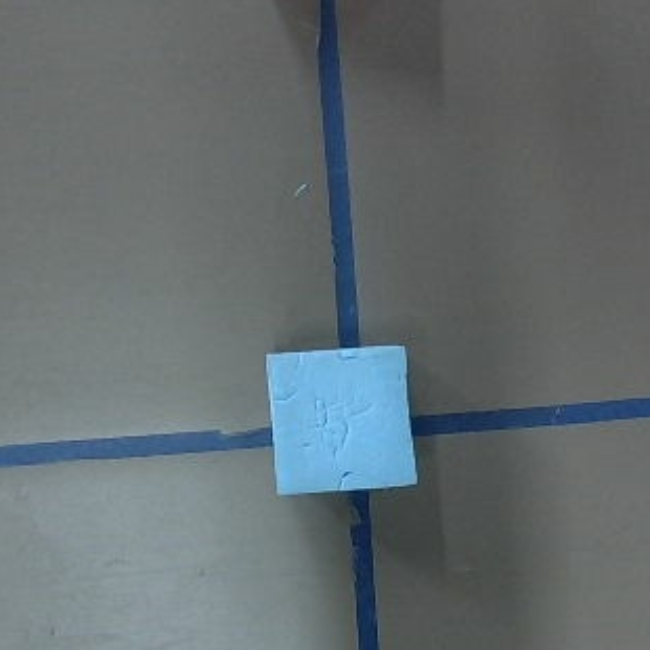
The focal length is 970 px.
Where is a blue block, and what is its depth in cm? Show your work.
Location: (340, 399)
Endpoints: (336, 351), (347, 489)
Size in pixels = √((347 - 336)² + (489 - 351)²) = 138 px
Real size ≈ 5.9 cm
Depth = focal length · real size / size in pixels = 970 · 5.9 / 138 = 41.5 cm
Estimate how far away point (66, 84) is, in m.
0.437
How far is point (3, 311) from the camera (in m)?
0.447
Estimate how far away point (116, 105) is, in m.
0.440
